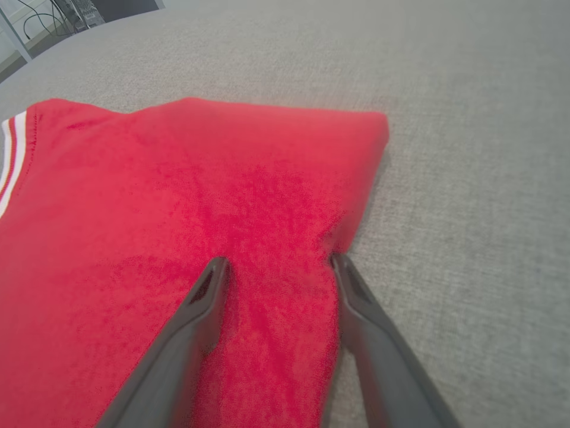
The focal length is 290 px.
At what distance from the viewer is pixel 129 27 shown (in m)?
0.35

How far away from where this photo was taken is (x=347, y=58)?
0.531 ft

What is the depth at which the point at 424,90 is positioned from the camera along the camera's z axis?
0.425ft

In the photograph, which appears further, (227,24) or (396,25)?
(227,24)

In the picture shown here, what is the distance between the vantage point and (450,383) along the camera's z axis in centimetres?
7.1

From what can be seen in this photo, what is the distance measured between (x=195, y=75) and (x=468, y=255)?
199mm

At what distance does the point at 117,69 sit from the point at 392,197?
28.2cm

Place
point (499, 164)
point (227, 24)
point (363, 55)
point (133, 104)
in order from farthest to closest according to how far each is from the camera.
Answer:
point (227, 24)
point (133, 104)
point (363, 55)
point (499, 164)

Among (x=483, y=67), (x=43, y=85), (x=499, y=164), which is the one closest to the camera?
(x=499, y=164)

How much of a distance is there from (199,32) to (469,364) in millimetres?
293

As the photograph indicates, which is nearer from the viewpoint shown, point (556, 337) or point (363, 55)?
point (556, 337)

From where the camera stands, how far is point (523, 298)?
0.08m

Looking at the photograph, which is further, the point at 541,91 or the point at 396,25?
the point at 396,25

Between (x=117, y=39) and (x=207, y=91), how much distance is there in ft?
0.79

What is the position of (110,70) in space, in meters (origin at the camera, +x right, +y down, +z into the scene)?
(-0.163, -0.134, 0.275)

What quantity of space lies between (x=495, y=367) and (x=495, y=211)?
1.82 inches

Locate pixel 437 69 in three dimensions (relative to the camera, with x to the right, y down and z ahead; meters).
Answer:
(0.068, -0.064, 0.135)

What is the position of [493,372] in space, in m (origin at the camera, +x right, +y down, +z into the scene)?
(0.052, 0.040, 0.070)

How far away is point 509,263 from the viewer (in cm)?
8.3

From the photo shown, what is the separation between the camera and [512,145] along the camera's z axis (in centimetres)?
10.3

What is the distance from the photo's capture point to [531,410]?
0.213ft

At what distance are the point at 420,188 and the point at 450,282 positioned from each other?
1.35 inches

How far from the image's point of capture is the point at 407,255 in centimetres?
9.2
